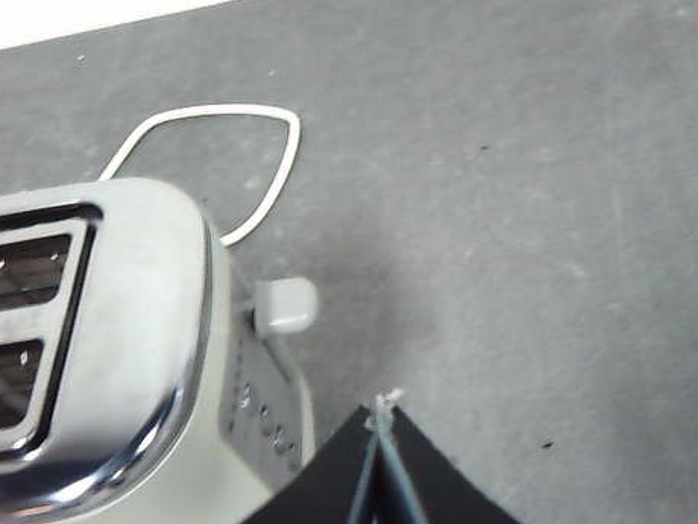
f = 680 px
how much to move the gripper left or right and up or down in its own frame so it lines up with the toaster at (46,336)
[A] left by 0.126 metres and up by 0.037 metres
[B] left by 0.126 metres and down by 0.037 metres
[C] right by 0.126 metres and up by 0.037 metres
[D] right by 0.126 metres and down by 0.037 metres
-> B
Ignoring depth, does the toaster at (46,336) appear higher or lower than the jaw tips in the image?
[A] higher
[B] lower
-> A
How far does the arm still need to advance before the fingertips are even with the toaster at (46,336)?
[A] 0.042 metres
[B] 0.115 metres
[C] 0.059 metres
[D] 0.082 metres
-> B
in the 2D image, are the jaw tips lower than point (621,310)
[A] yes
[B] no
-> A
